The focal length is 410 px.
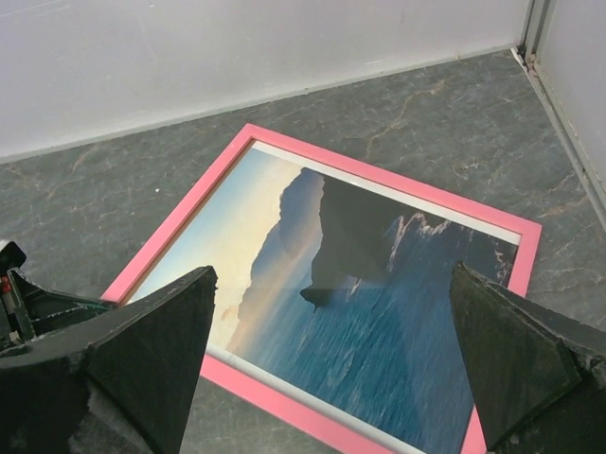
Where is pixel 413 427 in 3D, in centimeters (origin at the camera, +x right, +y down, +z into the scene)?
(12.1, 21.9, 43.6)

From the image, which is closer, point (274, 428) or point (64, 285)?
point (274, 428)

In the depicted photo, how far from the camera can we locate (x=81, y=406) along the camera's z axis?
0.243ft

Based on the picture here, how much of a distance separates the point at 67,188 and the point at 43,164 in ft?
0.345

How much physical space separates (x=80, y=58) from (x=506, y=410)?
31.50 inches

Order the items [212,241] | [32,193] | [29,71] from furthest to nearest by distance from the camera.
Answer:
[32,193]
[29,71]
[212,241]

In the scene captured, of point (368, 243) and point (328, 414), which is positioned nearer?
point (328, 414)

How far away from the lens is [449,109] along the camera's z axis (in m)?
0.633

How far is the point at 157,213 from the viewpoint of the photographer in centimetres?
68.6

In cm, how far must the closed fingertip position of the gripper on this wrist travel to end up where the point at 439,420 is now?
36.9

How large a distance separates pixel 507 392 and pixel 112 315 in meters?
0.097

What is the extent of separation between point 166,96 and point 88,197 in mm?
225

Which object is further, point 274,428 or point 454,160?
point 454,160

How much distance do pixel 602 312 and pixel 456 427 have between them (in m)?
0.212

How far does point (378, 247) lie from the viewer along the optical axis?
55.0cm

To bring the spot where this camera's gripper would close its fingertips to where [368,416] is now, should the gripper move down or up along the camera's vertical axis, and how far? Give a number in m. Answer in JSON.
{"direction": "down", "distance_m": 0.196}

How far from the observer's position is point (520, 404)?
88 millimetres

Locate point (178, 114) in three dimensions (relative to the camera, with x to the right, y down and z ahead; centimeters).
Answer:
(-23.1, -21.1, 78.9)

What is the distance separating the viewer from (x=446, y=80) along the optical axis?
0.664m

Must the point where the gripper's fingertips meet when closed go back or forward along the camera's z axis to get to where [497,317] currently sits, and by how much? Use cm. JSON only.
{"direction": "back", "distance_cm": 4.8}

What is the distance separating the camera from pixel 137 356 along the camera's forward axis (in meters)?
0.094

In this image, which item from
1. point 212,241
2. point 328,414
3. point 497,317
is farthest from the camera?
point 212,241

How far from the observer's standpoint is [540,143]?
561mm

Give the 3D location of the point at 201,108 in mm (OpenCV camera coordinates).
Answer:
(-187, -221, 779)

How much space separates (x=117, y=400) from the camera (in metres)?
0.085

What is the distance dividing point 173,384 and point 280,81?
2.304 ft

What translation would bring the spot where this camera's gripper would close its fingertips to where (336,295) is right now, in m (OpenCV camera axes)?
(0.034, 0.072, 0.383)
